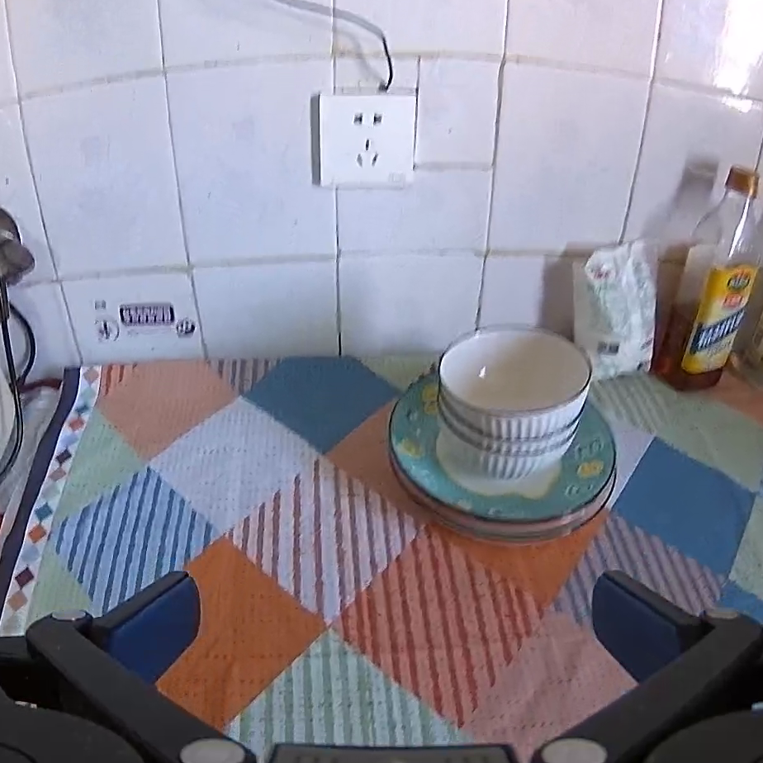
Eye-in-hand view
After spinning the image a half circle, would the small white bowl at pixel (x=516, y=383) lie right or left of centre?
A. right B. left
B
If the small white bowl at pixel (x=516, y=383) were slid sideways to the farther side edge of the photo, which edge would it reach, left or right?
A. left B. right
A
